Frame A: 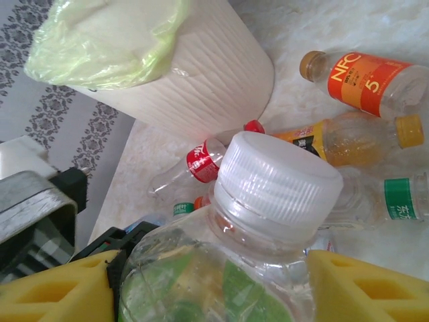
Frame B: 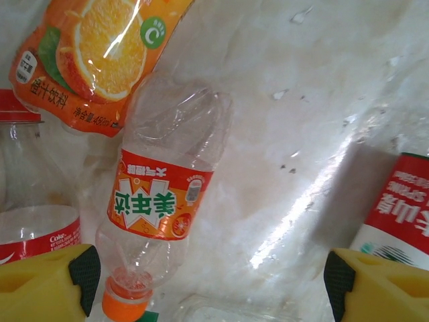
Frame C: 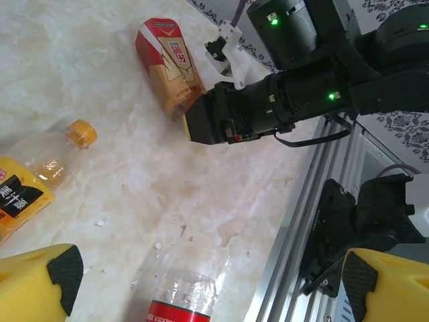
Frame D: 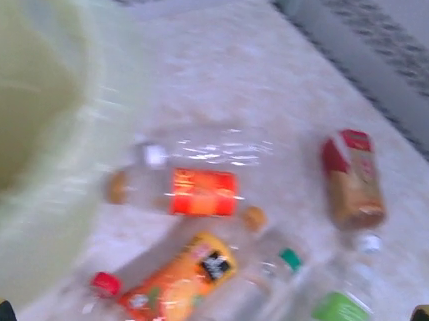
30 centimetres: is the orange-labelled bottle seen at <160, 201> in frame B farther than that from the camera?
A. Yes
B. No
B
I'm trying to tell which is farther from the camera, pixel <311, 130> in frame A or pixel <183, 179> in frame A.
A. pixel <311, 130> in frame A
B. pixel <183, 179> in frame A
B
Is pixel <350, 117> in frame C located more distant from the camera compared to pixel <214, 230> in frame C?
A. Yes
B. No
B
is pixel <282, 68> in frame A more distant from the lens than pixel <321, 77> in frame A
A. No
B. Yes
B
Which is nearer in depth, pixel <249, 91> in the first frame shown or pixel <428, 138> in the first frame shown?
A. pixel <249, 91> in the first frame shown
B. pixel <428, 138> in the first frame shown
B
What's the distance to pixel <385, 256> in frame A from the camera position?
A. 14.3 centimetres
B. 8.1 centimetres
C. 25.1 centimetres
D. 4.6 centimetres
C
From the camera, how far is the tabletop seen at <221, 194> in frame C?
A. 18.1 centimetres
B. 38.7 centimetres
B
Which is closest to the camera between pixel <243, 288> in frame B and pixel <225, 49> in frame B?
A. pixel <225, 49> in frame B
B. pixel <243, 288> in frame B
A
